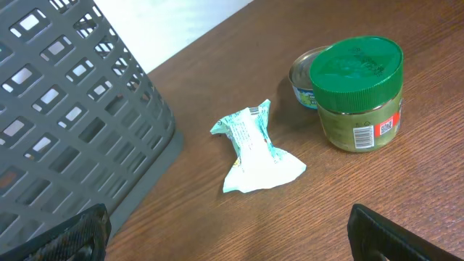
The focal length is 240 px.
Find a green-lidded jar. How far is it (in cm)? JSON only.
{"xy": [357, 69], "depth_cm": 18.0}
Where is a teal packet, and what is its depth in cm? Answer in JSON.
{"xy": [266, 167], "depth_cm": 22.4}
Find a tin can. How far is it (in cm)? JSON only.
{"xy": [299, 75], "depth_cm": 28.5}
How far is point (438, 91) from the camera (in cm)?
22.7
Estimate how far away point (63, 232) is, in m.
0.070
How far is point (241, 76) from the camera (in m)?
0.396
